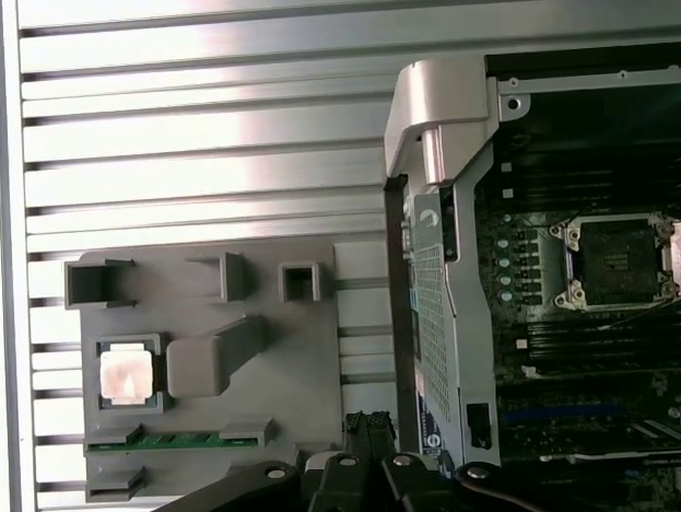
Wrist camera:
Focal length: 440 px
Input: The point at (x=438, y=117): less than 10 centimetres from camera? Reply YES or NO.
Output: NO
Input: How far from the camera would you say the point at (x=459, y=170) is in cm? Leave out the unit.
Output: 20.0
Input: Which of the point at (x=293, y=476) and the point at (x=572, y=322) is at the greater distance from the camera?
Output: point at (x=572, y=322)
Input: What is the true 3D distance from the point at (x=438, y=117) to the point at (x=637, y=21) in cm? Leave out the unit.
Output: 30.2
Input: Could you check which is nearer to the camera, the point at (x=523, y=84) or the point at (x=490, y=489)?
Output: point at (x=490, y=489)
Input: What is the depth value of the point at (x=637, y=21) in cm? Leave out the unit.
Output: 36.9
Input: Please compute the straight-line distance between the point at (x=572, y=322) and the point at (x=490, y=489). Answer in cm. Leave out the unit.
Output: 28.1
